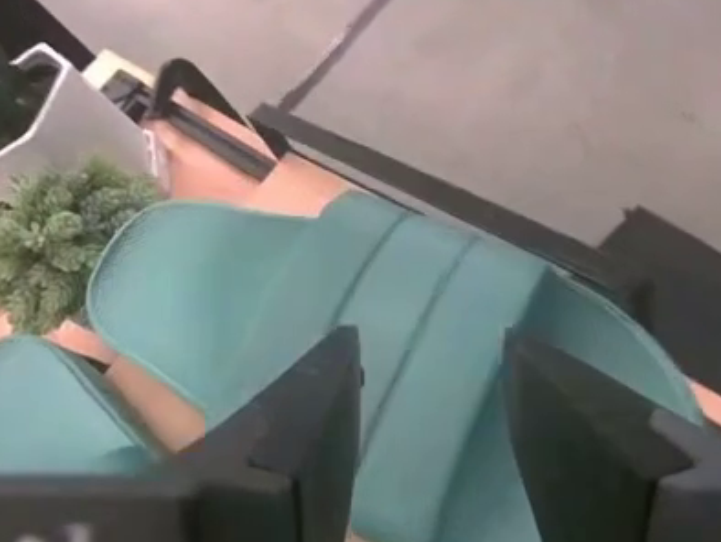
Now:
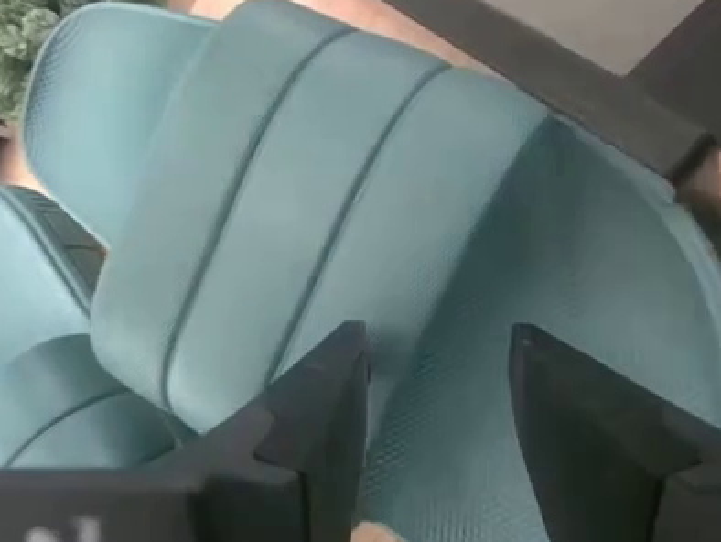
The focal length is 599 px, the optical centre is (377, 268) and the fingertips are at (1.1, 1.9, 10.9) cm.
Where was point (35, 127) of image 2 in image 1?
[103, 292]
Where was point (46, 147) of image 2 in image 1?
[114, 309]
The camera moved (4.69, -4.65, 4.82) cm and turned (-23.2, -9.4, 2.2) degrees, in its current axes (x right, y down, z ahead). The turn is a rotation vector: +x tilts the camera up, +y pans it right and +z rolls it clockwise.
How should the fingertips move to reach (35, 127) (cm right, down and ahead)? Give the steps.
Same point in image 1: (103, 292)
Lens distortion: small
Without the rotation = (103, 292) rotated by (23.2, 9.4, -2.2) degrees = (199, 54)
Disparity in x = 199 − 35 = 164 px
Pixels from centre = 199 − 377 = -178 px
Depth = (focal length × move right − pixels from centre × move ahead) ÷ disparity = (599 × 4.69 − (-178) × 4.82) ÷ 164 = (2809.31 − (-857.96)) ÷ 164 = 3667.27 ÷ 164 = 22.4 cm
Right of the camera = (x − centre x) × depth ÷ focal length = (35 − 377) × 22.4 ÷ 599 = -12.8 cm
Down from the camera = (y − centre y) × depth ÷ focal length = (127 − 268) × 22.4 ÷ 599 = -5.3 cm
From the fingertips = (right, down, depth) − fingertips = (-12.8, -5.3, 22.4) − (1.1, 1.9, 10.9) = (-13.9, -7.2, 11.5) cm
Would the fingertips close on that exact spot? no
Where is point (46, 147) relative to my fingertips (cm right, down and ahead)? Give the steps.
Same point in image 1: (114, 309)
Lens distortion: small
Without the rotation = (114, 309) rotated by (23.2, 9.4, -2.2) degrees = (212, 71)
Disparity in x = 212 − 46 = 166 px
Pixels from centre = 212 − 377 = -165 px
Depth = (focal length × move right − pixels from centre × move ahead) ÷ disparity = (599 × 4.69 − (-165) × 4.82) ÷ 166 = (2809.31 − (-795.3)) ÷ 166 = 3604.61 ÷ 166 = 21.7 cm
Right of the camera = (x − centre x) × depth ÷ focal length = (46 − 377) × 21.7 ÷ 599 = -12.0 cm
Down from the camera = (y − centre y) × depth ÷ focal length = (147 − 268) × 21.7 ÷ 599 = -4.4 cm
From the fingertips = (right, down, depth) − fingertips = (-12.0, -4.4, 21.7) − (1.1, 1.9, 10.9) = (-13.1, -6.3, 10.8) cm
Would the fingertips close on that exact spot? no
